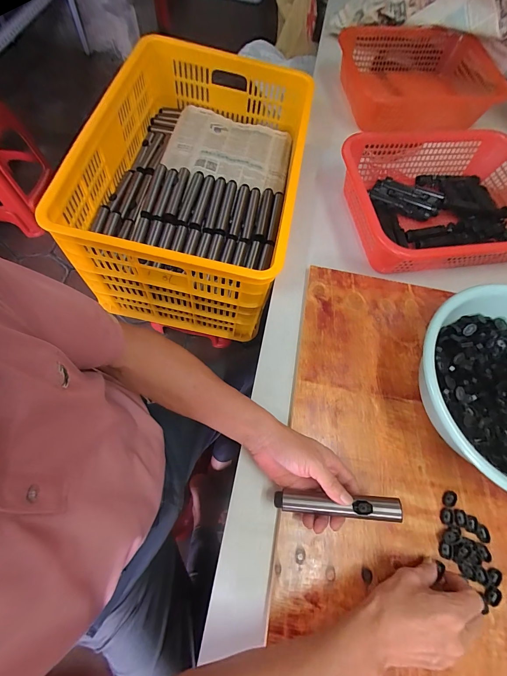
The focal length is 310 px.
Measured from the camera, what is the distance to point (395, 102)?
0.750m

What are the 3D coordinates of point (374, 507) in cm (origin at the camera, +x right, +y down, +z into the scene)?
(14.6, 20.4, 36.8)

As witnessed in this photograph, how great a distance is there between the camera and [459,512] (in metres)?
0.426

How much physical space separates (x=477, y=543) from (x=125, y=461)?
477mm

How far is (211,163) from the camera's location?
0.753 m

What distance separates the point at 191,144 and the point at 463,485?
0.903 m

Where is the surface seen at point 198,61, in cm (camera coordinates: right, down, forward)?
(-13.5, -68.3, 75.8)

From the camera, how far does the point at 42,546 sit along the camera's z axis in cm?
23.4

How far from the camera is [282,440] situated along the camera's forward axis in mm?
389

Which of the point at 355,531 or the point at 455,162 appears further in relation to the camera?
the point at 455,162

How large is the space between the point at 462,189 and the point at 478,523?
66.1cm

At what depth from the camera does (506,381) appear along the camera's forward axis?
479 mm

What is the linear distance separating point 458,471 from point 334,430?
18.7 centimetres

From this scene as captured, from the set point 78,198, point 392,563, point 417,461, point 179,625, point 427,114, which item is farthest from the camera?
point 427,114

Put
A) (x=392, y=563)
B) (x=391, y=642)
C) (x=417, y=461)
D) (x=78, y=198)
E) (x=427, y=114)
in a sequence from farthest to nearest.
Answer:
(x=427, y=114), (x=78, y=198), (x=417, y=461), (x=392, y=563), (x=391, y=642)

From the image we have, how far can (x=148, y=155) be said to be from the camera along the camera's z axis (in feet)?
2.564

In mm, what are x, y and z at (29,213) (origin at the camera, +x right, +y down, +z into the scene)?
(-912, -509, 1248)

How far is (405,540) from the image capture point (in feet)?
1.348

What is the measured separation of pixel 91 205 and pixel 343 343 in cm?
58.0

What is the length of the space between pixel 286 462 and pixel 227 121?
0.872m

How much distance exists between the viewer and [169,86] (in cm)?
80.8

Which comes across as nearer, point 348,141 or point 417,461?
point 417,461

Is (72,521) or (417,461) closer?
(72,521)
